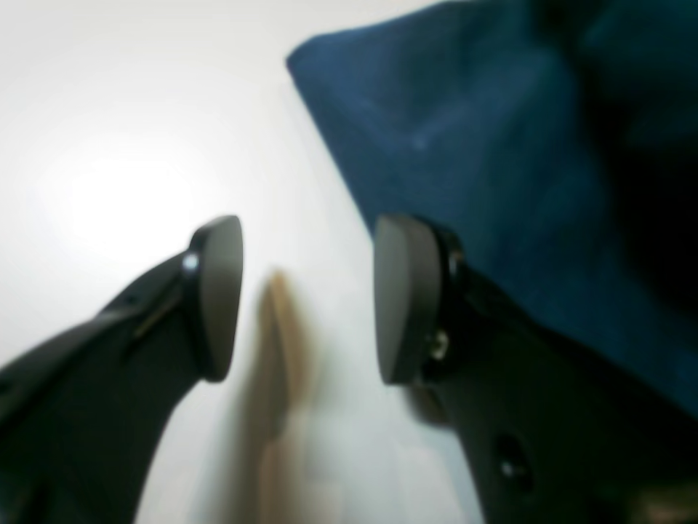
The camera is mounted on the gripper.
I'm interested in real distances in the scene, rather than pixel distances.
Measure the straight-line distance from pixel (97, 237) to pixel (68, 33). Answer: about 8.4 cm
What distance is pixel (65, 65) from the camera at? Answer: about 13.7 cm
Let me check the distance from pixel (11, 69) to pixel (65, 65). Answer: about 2.0 cm
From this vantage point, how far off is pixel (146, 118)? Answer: about 13.5 cm
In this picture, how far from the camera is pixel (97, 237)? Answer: about 12.4 cm
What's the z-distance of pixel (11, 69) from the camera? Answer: about 13.5 cm
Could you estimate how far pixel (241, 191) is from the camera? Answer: about 13.3 cm
